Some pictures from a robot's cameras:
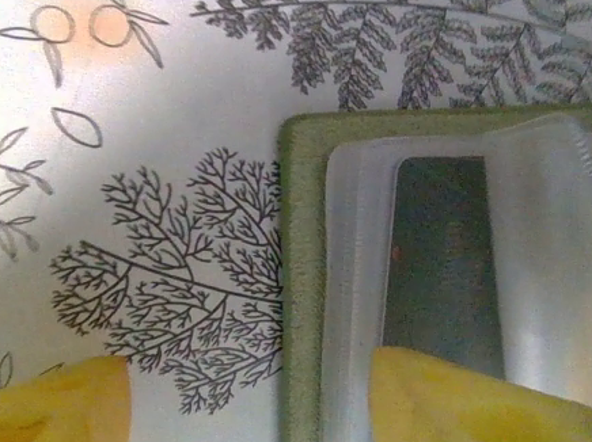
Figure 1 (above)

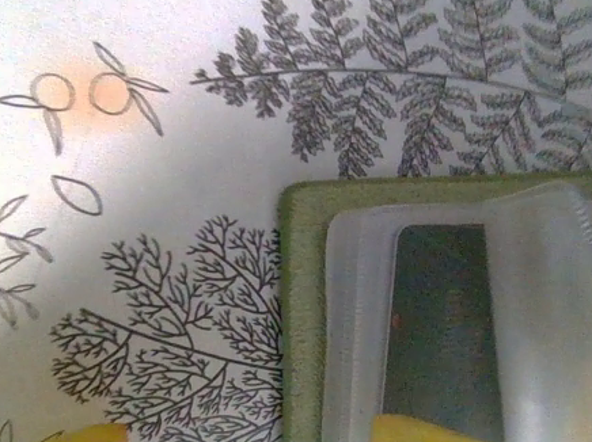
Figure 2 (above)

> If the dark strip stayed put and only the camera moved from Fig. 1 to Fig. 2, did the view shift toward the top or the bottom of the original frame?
the top
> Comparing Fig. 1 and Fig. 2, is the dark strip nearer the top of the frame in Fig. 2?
no
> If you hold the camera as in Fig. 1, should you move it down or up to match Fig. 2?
up
